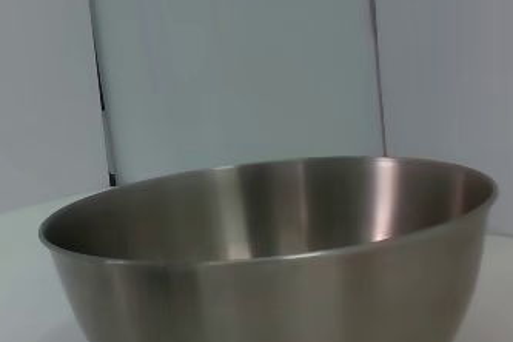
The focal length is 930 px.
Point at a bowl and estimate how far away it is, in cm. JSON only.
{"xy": [291, 290], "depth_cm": 37.1}
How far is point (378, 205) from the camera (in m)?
0.504
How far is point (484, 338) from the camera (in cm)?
49.9
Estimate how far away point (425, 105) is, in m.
0.706
